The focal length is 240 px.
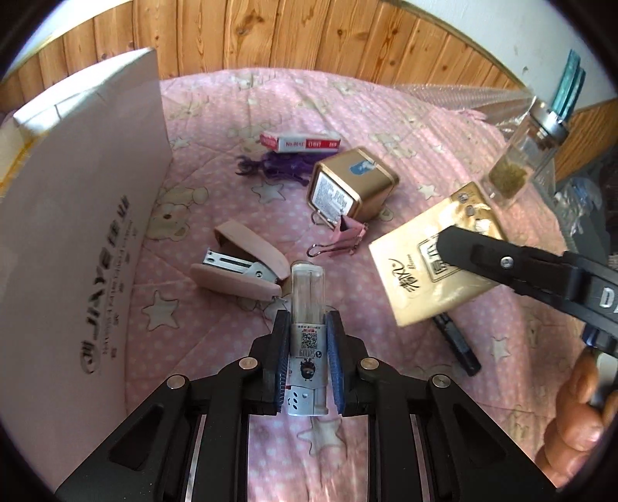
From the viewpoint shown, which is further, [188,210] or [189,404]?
[188,210]

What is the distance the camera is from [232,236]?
145 mm

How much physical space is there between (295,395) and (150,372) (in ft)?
0.305

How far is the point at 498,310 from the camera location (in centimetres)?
17.3

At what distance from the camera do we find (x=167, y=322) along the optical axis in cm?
13.0

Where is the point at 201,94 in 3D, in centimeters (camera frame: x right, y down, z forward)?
(-16.1, -24.8, 28.0)

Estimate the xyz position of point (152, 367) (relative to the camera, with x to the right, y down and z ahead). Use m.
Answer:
(-0.095, 0.069, 0.114)

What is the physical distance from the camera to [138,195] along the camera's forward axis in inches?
5.40

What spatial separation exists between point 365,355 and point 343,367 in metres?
0.013

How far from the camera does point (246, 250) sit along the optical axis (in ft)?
0.469

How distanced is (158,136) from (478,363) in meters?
0.321

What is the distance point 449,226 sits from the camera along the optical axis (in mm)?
106

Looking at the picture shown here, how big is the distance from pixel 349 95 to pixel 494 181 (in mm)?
280

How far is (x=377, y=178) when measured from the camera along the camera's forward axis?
0.161 meters

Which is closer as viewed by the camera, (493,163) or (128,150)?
(128,150)

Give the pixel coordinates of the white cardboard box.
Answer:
(77, 216)

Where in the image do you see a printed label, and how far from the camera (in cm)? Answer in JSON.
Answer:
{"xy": [309, 344], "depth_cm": 10.9}

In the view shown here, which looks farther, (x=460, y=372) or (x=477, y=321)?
(x=477, y=321)

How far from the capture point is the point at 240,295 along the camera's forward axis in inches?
5.48
